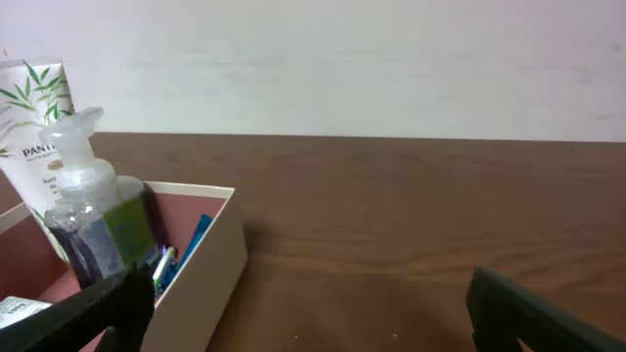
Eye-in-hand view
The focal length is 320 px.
How far ahead, along the approach direction, is the bottle near <96, 223> from the gripper fingers in inches? No need to be exact. Just the number.
6

Which side of the fingers is the box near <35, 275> on, and how far over in inches? No need to be exact.
10 left

By how much, and which way, is the bottle near <96, 223> off to the side of the gripper in inches? No need to be exact.
7 left

